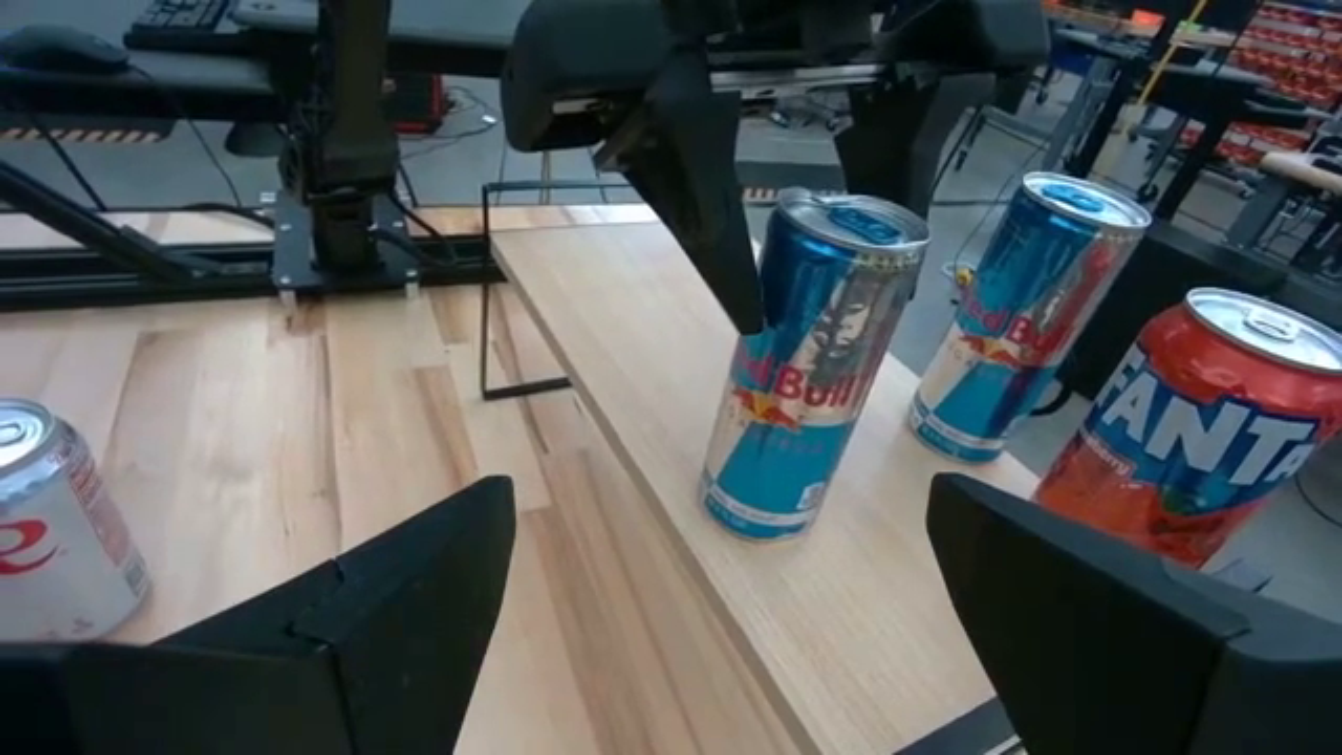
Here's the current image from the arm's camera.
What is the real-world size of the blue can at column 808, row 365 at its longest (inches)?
Around 5.4 in
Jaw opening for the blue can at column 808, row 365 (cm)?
Around 4.9 cm
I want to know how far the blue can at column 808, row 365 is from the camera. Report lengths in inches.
Around 9.1 in
